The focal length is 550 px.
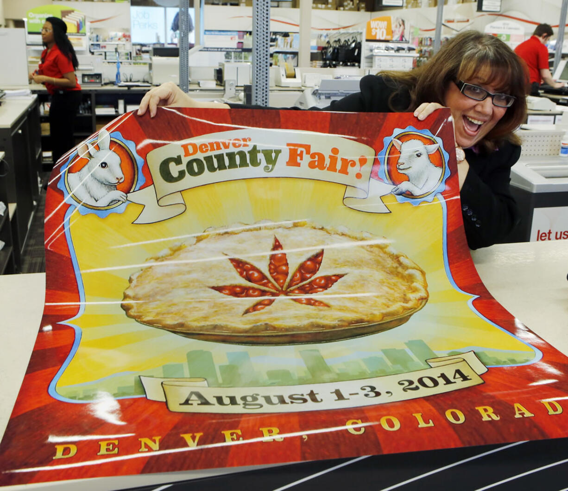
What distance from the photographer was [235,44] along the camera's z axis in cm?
1338

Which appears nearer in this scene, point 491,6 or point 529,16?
point 491,6

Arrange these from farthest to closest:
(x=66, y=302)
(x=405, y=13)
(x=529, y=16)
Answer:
(x=405, y=13), (x=529, y=16), (x=66, y=302)

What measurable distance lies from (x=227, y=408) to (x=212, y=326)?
23 centimetres

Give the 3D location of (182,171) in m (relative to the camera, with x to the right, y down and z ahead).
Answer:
(-0.23, -0.17, 1.27)

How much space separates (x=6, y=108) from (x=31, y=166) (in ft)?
2.08

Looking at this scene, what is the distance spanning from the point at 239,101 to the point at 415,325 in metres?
3.97

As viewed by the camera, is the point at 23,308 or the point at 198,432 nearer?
the point at 198,432

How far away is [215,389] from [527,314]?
0.75 meters

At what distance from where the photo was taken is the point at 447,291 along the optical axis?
1.17 metres

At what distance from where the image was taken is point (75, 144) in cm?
627

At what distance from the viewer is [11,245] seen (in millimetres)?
3115

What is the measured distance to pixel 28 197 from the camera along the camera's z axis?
4.42m

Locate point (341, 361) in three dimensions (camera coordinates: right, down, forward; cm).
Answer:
(10, 20, 93)

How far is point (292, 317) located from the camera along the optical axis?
3.45 ft

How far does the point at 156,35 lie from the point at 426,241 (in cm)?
1291

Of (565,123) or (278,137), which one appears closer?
(278,137)

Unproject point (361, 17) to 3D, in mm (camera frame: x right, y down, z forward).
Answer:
(2103, -6215, 15070)

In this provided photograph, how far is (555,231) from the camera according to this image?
272cm

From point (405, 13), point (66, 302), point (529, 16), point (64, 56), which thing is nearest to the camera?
point (66, 302)

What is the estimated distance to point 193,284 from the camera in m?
1.12

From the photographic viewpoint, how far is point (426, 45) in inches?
419

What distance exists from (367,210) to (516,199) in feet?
5.61
